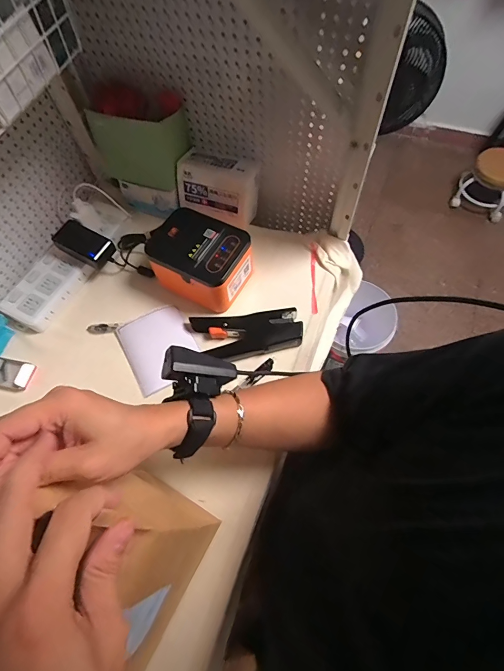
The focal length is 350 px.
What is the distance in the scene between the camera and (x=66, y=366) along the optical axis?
1.788 ft

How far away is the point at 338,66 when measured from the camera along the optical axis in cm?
44.0

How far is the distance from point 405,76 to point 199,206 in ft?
2.835

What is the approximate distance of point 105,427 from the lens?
0.860ft

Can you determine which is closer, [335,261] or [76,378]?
[76,378]

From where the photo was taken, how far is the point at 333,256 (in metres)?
0.605

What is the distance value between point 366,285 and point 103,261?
1.097 meters

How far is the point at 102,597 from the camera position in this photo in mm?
190

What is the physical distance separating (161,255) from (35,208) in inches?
10.18

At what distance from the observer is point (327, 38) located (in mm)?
419

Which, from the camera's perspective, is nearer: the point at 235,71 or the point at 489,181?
the point at 235,71

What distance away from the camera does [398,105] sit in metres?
1.141

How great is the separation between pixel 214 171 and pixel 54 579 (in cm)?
57.8

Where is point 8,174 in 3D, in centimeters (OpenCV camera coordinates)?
(-36.9, -24.3, 52.9)

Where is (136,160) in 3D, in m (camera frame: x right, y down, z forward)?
(-0.195, -0.296, 0.590)

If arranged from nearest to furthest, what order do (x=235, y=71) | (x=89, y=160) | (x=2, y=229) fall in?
(x=235, y=71), (x=2, y=229), (x=89, y=160)

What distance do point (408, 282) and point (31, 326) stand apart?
1.749 metres

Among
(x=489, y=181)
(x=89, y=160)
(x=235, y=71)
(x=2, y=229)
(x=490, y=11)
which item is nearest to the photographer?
(x=235, y=71)

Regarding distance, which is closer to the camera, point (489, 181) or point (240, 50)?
point (240, 50)

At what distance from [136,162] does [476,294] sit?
1789 mm

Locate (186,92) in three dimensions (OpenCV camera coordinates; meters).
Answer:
(-0.103, -0.380, 0.546)

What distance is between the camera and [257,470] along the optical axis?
0.479m

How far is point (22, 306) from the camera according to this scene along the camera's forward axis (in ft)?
1.845
